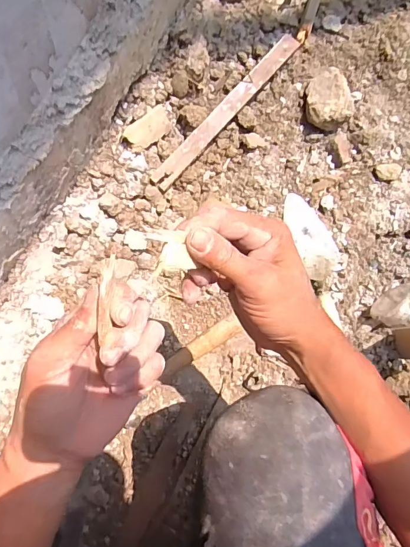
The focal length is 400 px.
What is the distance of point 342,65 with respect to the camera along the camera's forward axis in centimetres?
77.5

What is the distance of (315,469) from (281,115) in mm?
651

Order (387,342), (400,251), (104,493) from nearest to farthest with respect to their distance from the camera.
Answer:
(104,493)
(387,342)
(400,251)

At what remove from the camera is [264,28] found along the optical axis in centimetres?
72.6

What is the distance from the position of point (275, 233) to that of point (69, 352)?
0.16 metres

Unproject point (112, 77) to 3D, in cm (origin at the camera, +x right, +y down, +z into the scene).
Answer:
(-12.8, -27.0, 55.8)

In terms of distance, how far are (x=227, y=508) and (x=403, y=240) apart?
2.216 feet

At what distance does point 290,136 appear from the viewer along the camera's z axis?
76.2cm

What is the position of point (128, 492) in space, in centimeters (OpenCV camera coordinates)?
(-11.4, 32.6, 60.7)

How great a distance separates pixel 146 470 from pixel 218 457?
1.176ft

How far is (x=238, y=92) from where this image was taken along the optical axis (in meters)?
0.70

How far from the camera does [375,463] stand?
299 mm

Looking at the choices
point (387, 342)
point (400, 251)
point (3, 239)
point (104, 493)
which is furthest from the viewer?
point (400, 251)

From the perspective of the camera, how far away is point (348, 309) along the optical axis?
82.5 centimetres

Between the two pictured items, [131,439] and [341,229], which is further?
[341,229]

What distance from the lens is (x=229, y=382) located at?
2.120 feet

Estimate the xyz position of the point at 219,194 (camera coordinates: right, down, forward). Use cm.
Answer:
(2.6, -13.9, 71.3)

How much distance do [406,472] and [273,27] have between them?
744 millimetres

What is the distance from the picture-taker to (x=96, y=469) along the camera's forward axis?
61.3 centimetres

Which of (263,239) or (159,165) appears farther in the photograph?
(159,165)

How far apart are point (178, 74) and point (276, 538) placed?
649mm

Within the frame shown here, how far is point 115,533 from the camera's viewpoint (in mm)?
609
